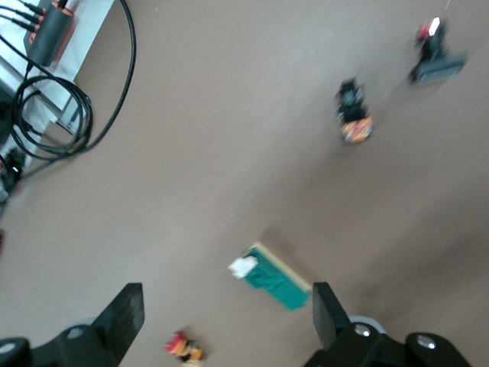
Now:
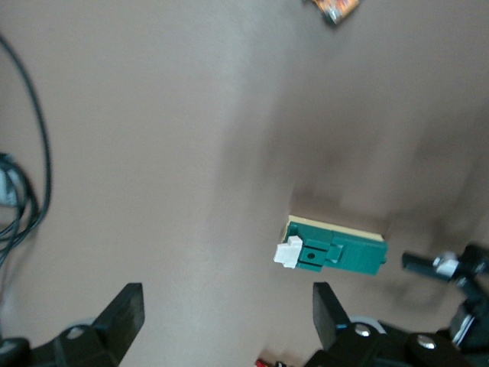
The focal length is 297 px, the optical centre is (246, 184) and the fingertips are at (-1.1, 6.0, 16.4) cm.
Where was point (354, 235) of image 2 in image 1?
[293, 277]
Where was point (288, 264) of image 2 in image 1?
[236, 274]
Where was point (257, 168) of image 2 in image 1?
[252, 199]
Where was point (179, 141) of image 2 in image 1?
[210, 153]
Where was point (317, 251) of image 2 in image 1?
[263, 275]
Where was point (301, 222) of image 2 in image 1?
[263, 250]
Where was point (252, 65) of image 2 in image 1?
[284, 134]
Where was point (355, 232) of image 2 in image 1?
[295, 276]
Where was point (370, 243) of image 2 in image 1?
[301, 288]
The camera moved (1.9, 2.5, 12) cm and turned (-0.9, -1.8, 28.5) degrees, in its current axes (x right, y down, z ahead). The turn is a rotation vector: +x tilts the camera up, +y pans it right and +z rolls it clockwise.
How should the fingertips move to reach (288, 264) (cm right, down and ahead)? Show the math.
Same point in image 1: (236, 274)
Lens distortion: small
With the camera's turn undone = (236, 274) rotated by (0.9, 1.8, -28.5) degrees = (288, 261)
Shift in y = 261 - 264 = -3 px, too small to triangulate
Estimated depth ≈ 33.9 cm
Right of the camera = (x - centre x) · depth / focal length = (288 - 246) · 33.9 / 297 = 4.8 cm
Down from the camera = (y - centre y) · depth / focal length = (264 - 184) · 33.9 / 297 = 9.1 cm
From the fingertips = (right, down, depth) - fingertips = (4.8, 9.1, 33.9) - (-1.1, 6.0, 16.4) = (5.9, 3.1, 17.5) cm
Between the fingers? no
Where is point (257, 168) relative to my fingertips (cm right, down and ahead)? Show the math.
Same point in image 1: (252, 199)
Lens distortion: small
With the camera's turn undone = (252, 199) rotated by (0.9, 1.8, -28.5) degrees = (266, 188)
Shift in y = 188 - 168 = 20 px
Pixels from centre = 188 - 184 = 4 px
Depth = (focal length · move down - pixels from centre · move ahead) / shift = (297 · 2.5 - 4 · 12) / 20 = (742.5 - 48) / 20 = 694.5 / 20 = 34.7 cm
Right of the camera = (x - centre x) · depth / focal length = (257 - 246) · 34.7 / 297 = 1.3 cm
Down from the camera = (y - centre y) · depth / focal length = (168 - 184) · 34.7 / 297 = -1.9 cm
From the fingertips = (right, down, depth) - fingertips = (1.3, -1.9, 34.7) - (-1.1, 6.0, 16.4) = (2.4, -7.9, 18.3) cm
Between the fingers? no
